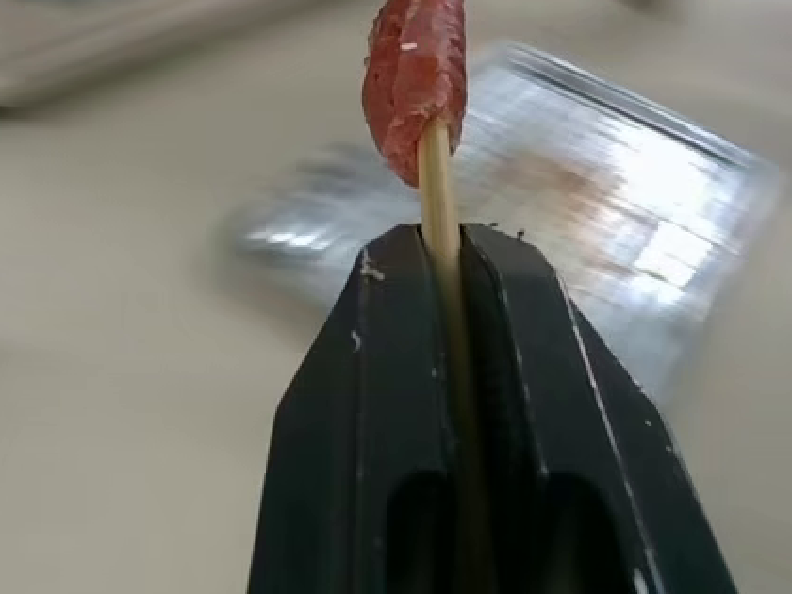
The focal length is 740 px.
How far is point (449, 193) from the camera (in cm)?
10.1
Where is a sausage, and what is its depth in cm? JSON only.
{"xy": [413, 87], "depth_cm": 11.7}
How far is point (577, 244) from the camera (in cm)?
27.5
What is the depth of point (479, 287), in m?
0.079
